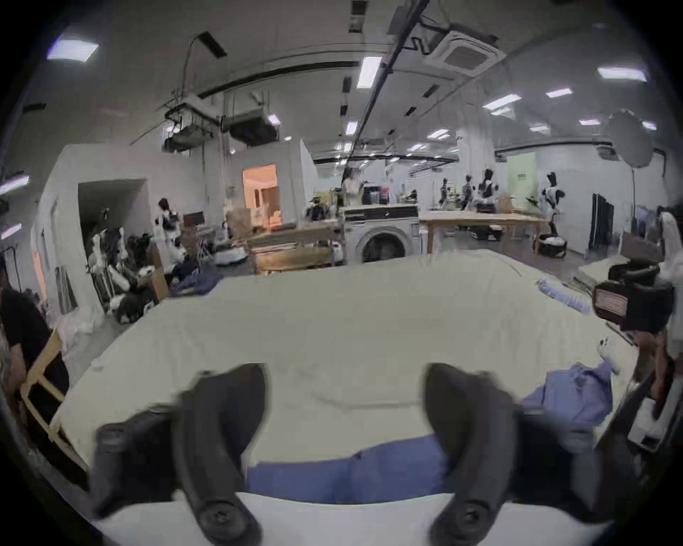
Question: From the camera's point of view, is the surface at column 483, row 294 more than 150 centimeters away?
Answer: no

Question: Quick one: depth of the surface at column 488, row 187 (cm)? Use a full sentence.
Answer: The camera is separated from the surface at column 488, row 187 by 320.1 centimeters.

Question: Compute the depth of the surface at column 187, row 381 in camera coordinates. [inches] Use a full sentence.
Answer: The surface at column 187, row 381 appears at a camera distance of 13.7 inches.

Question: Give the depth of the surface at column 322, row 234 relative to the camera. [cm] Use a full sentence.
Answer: In this image, the depth of the surface at column 322, row 234 is roughly 155.9 centimeters.

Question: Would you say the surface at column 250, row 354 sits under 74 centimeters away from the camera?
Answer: yes

